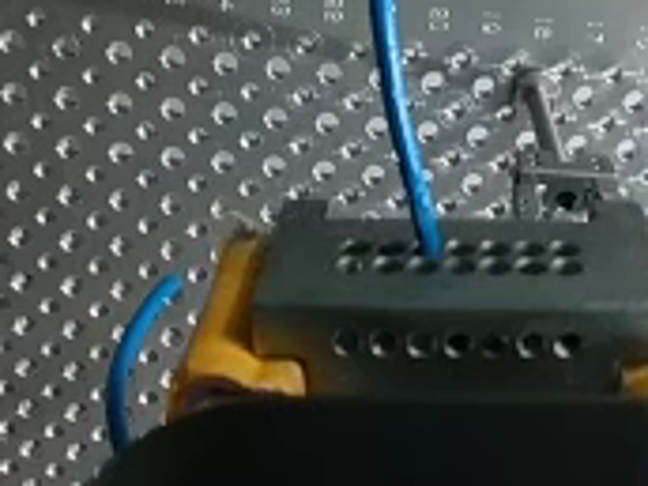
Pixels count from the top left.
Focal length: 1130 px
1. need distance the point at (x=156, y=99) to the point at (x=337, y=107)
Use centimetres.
7.0
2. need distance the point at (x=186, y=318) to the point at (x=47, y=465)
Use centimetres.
9.9
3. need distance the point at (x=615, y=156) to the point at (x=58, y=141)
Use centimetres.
22.1
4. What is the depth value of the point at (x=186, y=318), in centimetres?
48.6
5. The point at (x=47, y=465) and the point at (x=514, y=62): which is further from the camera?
point at (x=47, y=465)
